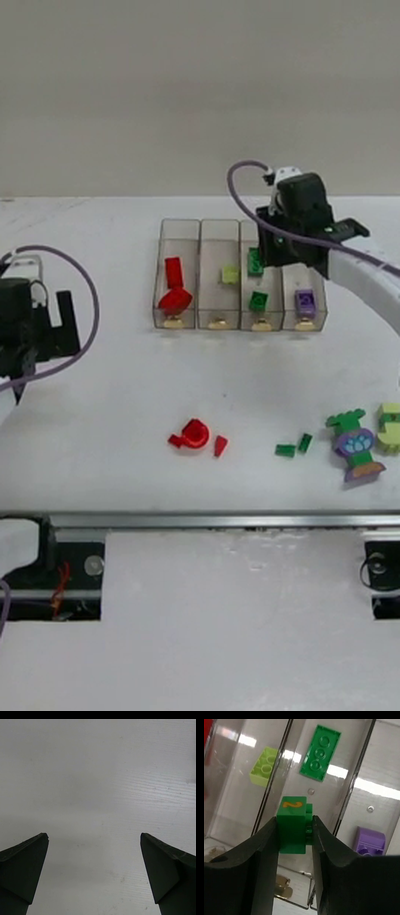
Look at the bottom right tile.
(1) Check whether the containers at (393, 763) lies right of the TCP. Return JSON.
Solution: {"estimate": true}
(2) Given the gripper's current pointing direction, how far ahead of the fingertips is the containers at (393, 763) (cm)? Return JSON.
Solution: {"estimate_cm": 10.9}
